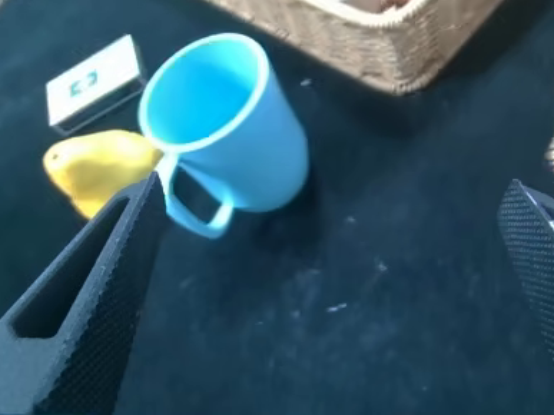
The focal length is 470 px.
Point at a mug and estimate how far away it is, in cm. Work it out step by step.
Pixel: (216, 113)
Edge pixels: (177, 53), (254, 211)
Apparent size = sqrt((254 - 177)^2 + (211 - 53)^2) = 176 px
True size: about 10.7 cm
Distance = focal length * true size / apparent size = 470 * 10.7 / 176 = 28.6 cm
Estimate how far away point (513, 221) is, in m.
0.122
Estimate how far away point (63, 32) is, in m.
0.525
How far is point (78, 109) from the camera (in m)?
0.423
